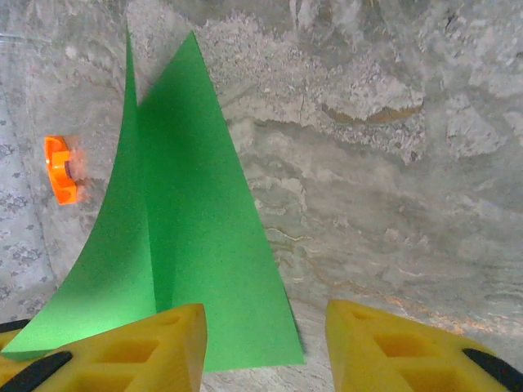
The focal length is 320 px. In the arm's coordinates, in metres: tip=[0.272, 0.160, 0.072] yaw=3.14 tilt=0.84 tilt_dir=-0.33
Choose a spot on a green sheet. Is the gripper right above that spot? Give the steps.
Green sheet: pixel (176, 238)
Where the gripper would land: (366, 260)
Offset right in the picture ≈ -0.130 m
Offset up in the picture ≈ -0.017 m, ignoring height (the point only appears above the landing spot because of the viewpoint)
Picture right, in the arm's axes = (cos(yaw), sin(yaw)) = (cos(3.14), sin(3.14)) = (-1.000, 0.002)
Picture up, in the arm's axes = (-sin(yaw), cos(yaw)) = (-0.002, -1.000)
Move = offset right × picture right + offset up × picture up = -0.130 × (-1.000, 0.002) + (-0.017) × (-0.002, -1.000) = (0.130, 0.017) m
Target = tip + move = (0.272, 0.160) + (0.130, 0.017) = (0.402, 0.177) m
Distance to move = √(0.130² + 0.017²) = 0.131 m
Lined up (within 0.02 m)? 0.131 ≥ 0.02, so no
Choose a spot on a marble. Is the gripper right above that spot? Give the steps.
Marble: pixel (373, 113)
Where the gripper would land: (366, 260)
Offset right in the picture ≈ 0.002 m
Offset up in the picture ≈ 0.059 m
Picture right, in the arm's axes = (cos(yaw), sin(yaw)) = (cos(3.14), sin(3.14)) = (-1.000, 0.002)
Picture up, in the arm's axes = (-sin(yaw), cos(yaw)) = (-0.002, -1.000)
Move = offset right × picture right + offset up × picture up = 0.002 × (-1.000, 0.002) + 0.059 × (-0.002, -1.000) = (-0.002, -0.059) m
Target = tip + move = (0.272, 0.160) + (-0.002, -0.059) = (0.270, 0.101) m
Distance to move = √((-0.002)² + (-0.059)²) = 0.059 m
Lined up (within 0.02 m)? 0.059 ≥ 0.02, so no
